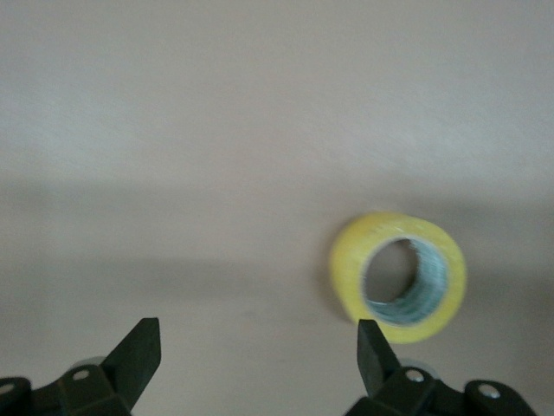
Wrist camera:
**What's the spatial distance between the tape seen at column 397, row 276 and the surface at column 375, row 171? No need to be exact.**
11 centimeters

**Along the viewing direction, how far away is the surface at column 454, row 360? No need to be exact.**
35 centimeters

**What is the Euclidean distance between the surface at column 309, row 284 and the surface at column 266, row 352? No need to be exact.**
8 centimeters

**From the camera, how far is the tape seen at column 397, row 276? No need to be exact.**
33 centimeters

**What depth does the camera see the surface at column 375, row 171 at? No need to be exact.**
32 centimeters

**Estimate the distance from the camera to the surface at column 266, row 352. No need to be exact.**
33 centimeters

